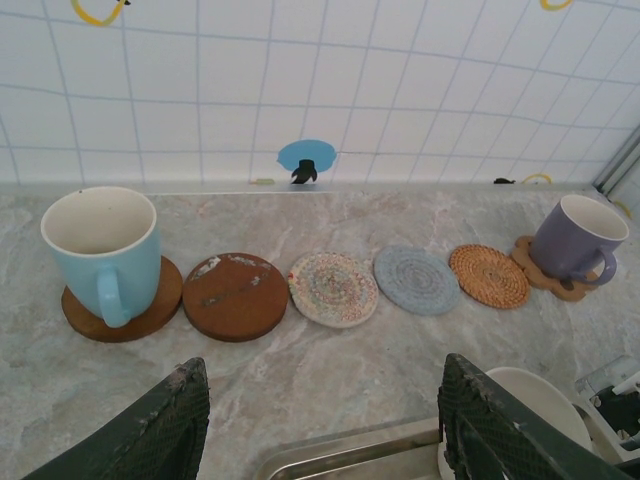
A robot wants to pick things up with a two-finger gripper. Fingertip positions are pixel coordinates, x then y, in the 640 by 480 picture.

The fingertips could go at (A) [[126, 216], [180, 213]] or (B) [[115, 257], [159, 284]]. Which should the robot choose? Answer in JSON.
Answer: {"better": "B", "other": "finger_hits_object"}

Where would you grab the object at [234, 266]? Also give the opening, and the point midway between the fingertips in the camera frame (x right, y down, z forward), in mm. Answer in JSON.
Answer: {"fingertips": [[49, 271], [167, 243]], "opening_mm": 90, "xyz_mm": [-171, 12, 322]}

